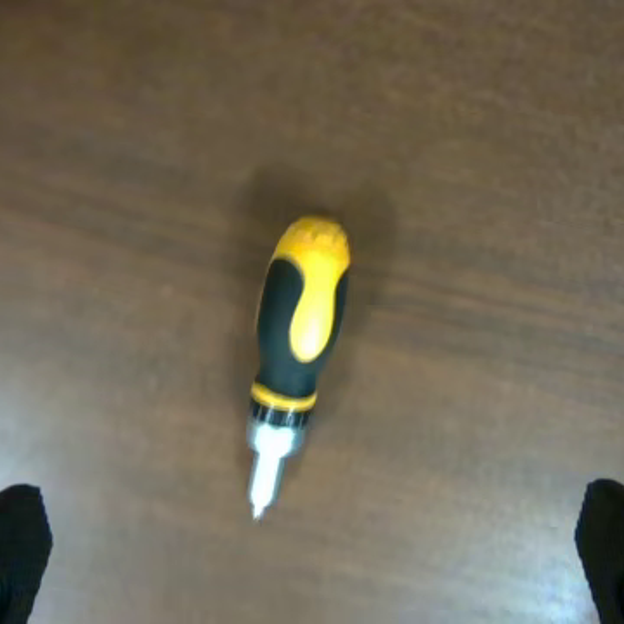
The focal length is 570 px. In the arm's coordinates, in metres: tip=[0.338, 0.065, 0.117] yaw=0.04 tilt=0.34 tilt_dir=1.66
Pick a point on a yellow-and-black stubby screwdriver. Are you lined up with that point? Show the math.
Yellow-and-black stubby screwdriver: pixel (302, 305)
Going straight down, the gripper lands at: (320, 374)
Error right in the picture ≈ -0.006 m
Error up in the picture ≈ 0.024 m
Picture right, in the arm's axes = (cos(yaw), sin(yaw)) = (cos(0.04), sin(0.04)) = (0.999, 0.040)
Picture up, in the arm's axes = (-sin(yaw), cos(yaw)) = (-0.040, 0.999)
Move = error right × picture right + error up × picture up = -0.006 × (0.999, 0.040) + 0.024 × (-0.040, 0.999) = (-0.007, 0.024) m
Goal = tip + move = (0.338, 0.065) + (-0.007, 0.024) = (0.331, 0.089) m
Length of the move = √((-0.007)² + 0.024²) = 0.025 m
Lined up (within 0.02 m)? 0.025 ≥ 0.02, so no
